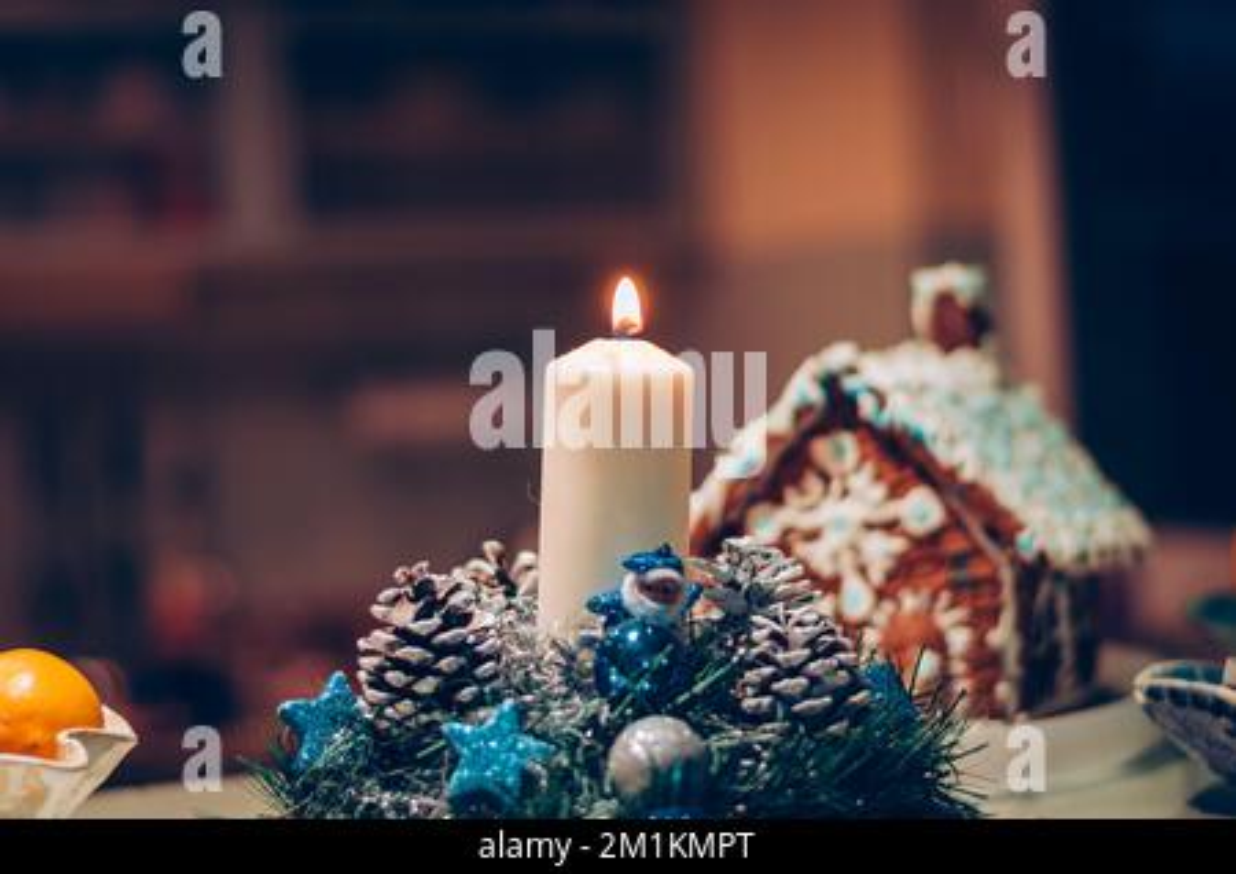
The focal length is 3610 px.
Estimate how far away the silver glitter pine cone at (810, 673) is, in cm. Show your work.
Opposite edges: (734, 690), (869, 690)
Physical size ~ 5.2 cm
Size in pixels = 869 - 734 = 135 px
Depth = focal length * physical size / size in pixels = 3610 * 5.2 / 135 = 139.1 cm
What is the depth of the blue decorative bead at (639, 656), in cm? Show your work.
Opposite edges: (594, 653), (684, 653)
Physical size ~ 3.4 cm
Size in pixels = 684 - 594 = 90 px
Depth = focal length * physical size / size in pixels = 3610 * 3.4 / 90 = 136.4 cm
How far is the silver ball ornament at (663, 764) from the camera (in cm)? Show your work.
Opposite edges: (605, 764), (709, 764)
Physical size ~ 3.9 cm
Size in pixels = 709 - 605 = 104 px
Depth = focal length * physical size / size in pixels = 3610 * 3.9 / 104 = 135.4 cm
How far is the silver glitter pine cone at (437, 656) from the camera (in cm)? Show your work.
Opposite edges: (421, 561), (421, 729)
Physical size ~ 6.6 cm
Size in pixels = 729 - 561 = 168 px
Depth = focal length * physical size / size in pixels = 3610 * 6.6 / 168 = 141.8 cm
